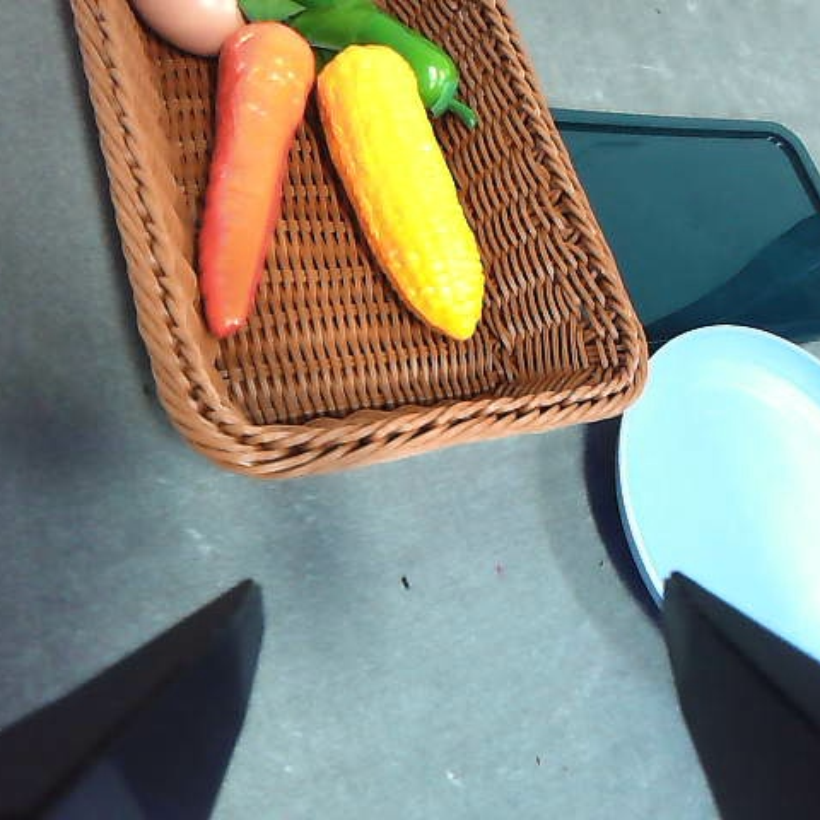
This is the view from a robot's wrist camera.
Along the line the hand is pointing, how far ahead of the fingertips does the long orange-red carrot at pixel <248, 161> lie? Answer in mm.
219 mm
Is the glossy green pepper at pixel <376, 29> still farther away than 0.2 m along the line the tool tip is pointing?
Yes
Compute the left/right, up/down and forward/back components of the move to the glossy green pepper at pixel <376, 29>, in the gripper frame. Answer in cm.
Left 4.3 cm / up 11.1 cm / forward 30.2 cm
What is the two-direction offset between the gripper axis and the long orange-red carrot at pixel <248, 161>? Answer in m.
Left 0.087 m / up 0.056 m
